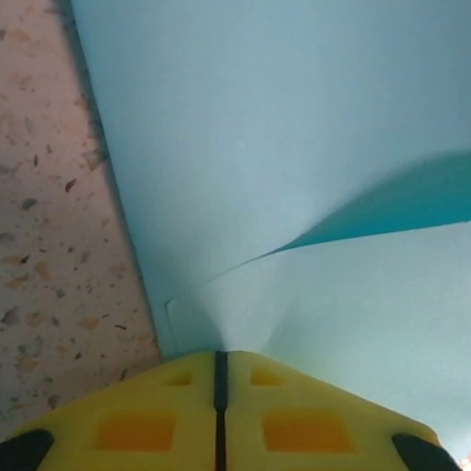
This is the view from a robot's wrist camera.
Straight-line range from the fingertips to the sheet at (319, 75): 2 inches.
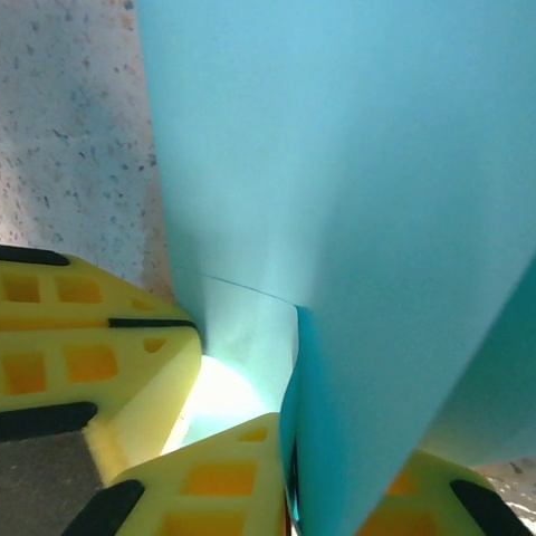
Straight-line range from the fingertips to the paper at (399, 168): 2 inches.
